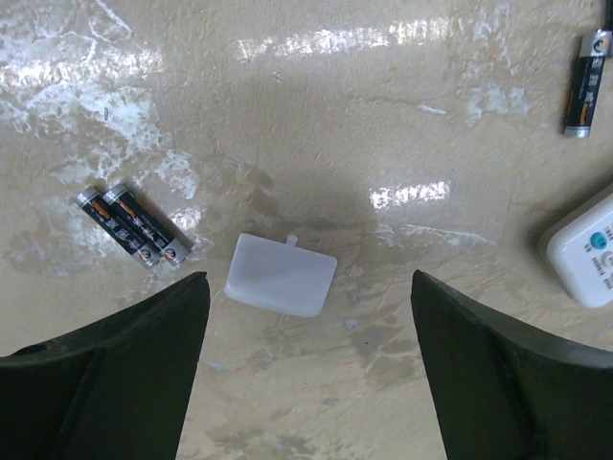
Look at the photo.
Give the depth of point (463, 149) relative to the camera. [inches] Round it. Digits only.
7

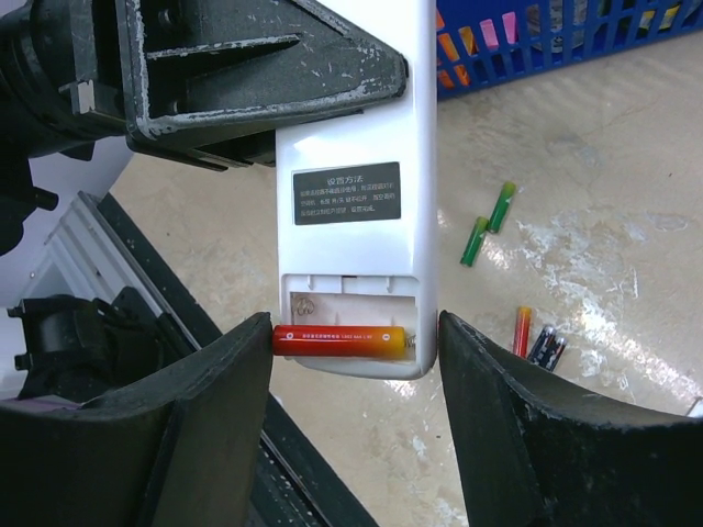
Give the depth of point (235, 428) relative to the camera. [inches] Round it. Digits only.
4

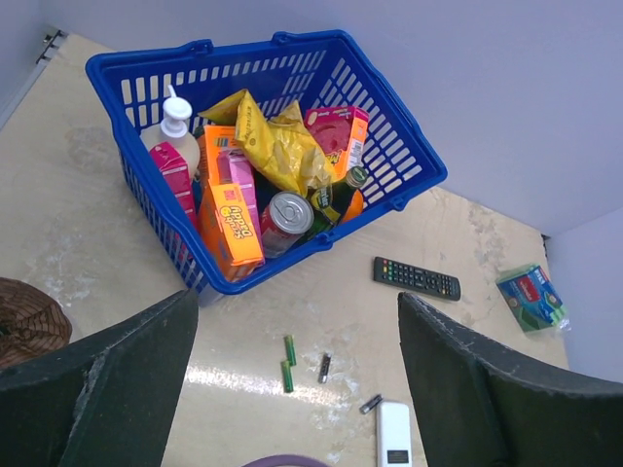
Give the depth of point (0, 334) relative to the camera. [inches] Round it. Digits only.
13

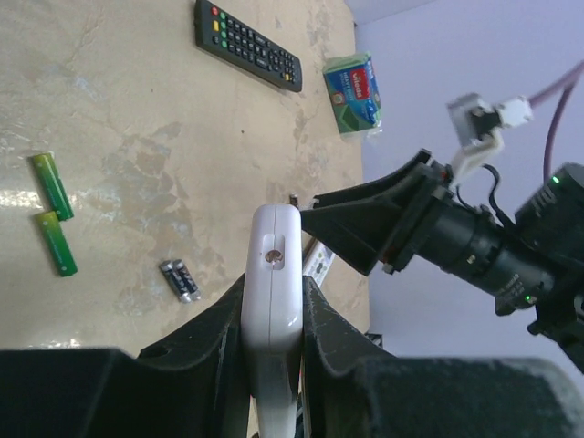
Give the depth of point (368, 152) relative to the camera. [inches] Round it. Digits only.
33

